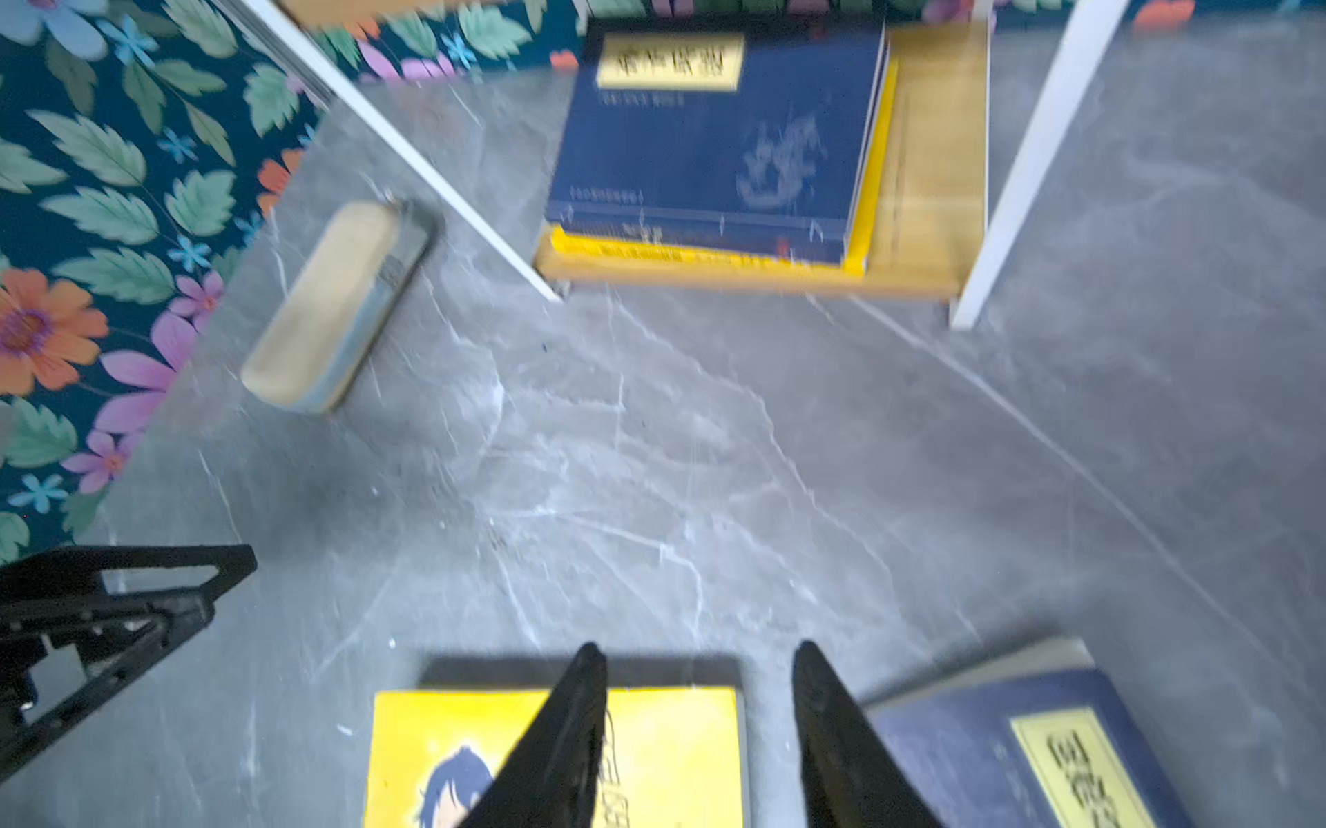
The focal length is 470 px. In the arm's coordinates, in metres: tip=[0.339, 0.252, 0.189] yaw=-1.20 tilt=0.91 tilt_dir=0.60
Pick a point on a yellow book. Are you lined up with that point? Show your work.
Yellow book: at (444, 737)
Going straight down, the gripper lands at: (780, 631)
Error right in the image ≈ -0.185 m
Error up in the image ≈ -0.049 m
Image right, in the arm's axes = (cos(yaw), sin(yaw)) = (cos(-1.20), sin(-1.20)) = (0.362, -0.932)
Image up, in the arm's axes = (-sin(yaw), cos(yaw)) = (0.932, 0.362)
Move = error right × image right + error up × image up = -0.185 × (0.362, -0.932) + (-0.049) × (0.932, 0.362) = (-0.113, 0.155) m
New position = tip + move = (0.339, 0.252) + (-0.113, 0.155) = (0.226, 0.407) m
Distance to move = √((-0.113)² + 0.155²) = 0.192 m
Lined up (within 0.02 m)? 0.192 ≥ 0.02, so no
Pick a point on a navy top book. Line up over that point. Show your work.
Navy top book: at (715, 142)
Going straight down, the gripper lands at: (780, 631)
Error right in the image ≈ -0.008 m
Error up in the image ≈ 0.242 m
Image right, in the arm's axes = (cos(yaw), sin(yaw)) = (cos(-1.20), sin(-1.20)) = (0.362, -0.932)
Image up, in the arm's axes = (-sin(yaw), cos(yaw)) = (0.932, 0.362)
Move = error right × image right + error up × image up = -0.008 × (0.362, -0.932) + 0.242 × (0.932, 0.362) = (0.223, 0.095) m
New position = tip + move = (0.339, 0.252) + (0.223, 0.095) = (0.562, 0.347) m
Distance to move = √(0.223² + 0.095²) = 0.242 m
Lined up before the move (within 0.02 m)? 0.242 ≥ 0.02, so no
